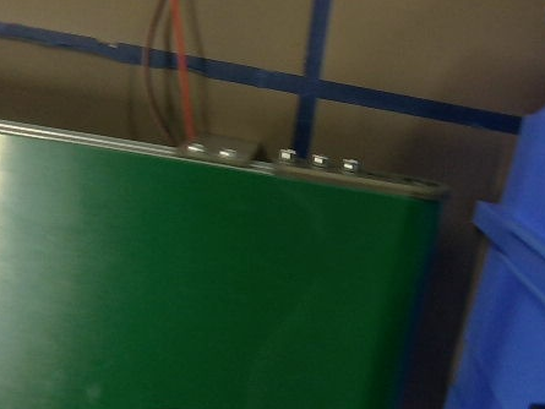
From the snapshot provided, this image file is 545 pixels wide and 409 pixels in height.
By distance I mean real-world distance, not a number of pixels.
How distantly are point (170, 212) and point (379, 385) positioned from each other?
130mm

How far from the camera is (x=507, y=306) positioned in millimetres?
276

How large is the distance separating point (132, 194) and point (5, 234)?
62mm

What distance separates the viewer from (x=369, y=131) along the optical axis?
1.031 feet

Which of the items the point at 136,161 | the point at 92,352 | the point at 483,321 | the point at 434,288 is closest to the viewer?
the point at 136,161

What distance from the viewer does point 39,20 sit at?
1.019 feet

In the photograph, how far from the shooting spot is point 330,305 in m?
0.267

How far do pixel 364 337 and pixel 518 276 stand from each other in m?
0.076

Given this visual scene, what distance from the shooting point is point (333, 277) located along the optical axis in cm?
26.4

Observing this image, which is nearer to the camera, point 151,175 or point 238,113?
point 151,175

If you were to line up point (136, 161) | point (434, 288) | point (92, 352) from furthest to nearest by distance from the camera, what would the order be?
point (434, 288) > point (92, 352) > point (136, 161)

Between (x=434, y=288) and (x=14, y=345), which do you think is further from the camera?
(x=434, y=288)

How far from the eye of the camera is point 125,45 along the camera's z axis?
1.021 feet

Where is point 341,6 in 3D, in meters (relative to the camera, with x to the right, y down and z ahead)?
(0.036, -0.104, 0.300)

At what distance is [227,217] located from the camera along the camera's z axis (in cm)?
26.0

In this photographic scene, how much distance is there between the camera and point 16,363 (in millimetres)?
283

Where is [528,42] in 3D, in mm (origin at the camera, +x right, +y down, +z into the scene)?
(137, -87, 298)

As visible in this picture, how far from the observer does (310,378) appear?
277mm

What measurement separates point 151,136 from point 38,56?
0.236ft

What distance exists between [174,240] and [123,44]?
0.117m

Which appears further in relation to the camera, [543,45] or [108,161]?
[543,45]

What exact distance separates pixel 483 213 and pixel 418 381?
0.381 feet

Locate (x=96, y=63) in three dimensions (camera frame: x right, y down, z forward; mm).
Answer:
(-94, -76, 314)
